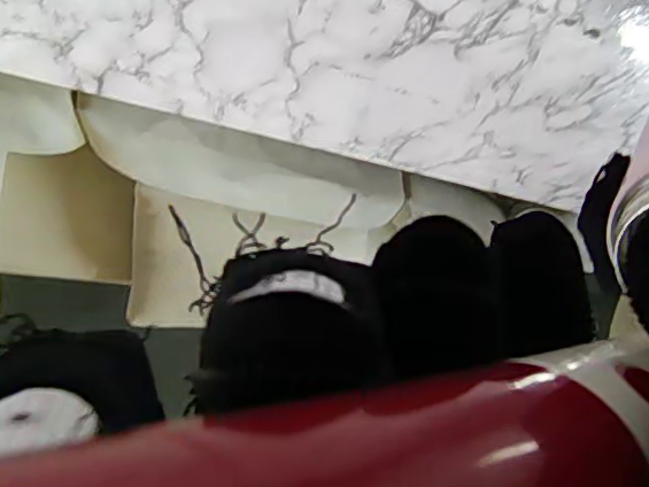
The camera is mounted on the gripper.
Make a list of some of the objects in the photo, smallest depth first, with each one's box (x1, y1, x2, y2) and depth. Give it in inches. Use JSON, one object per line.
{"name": "beige chair", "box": [128, 184, 384, 327], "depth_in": 26.0}
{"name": "beige chair", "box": [77, 95, 404, 230], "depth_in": 26.5}
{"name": "beige chair", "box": [395, 176, 504, 242], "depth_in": 37.1}

